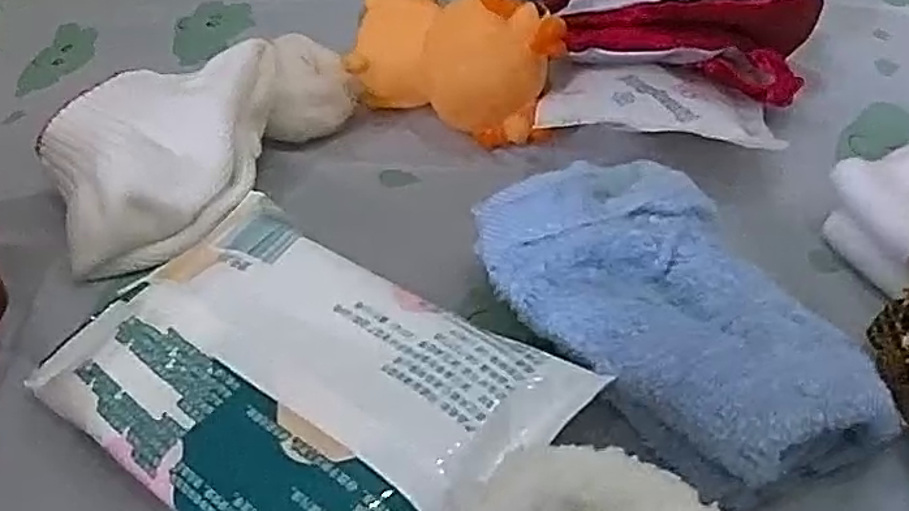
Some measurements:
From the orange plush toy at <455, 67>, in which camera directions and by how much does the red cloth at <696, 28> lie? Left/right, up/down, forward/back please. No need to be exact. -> 0.09m to the right, 0.03m up and 0.02m forward
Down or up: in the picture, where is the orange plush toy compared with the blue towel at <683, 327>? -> up
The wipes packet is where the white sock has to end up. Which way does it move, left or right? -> right
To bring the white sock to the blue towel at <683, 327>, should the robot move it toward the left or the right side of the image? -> right
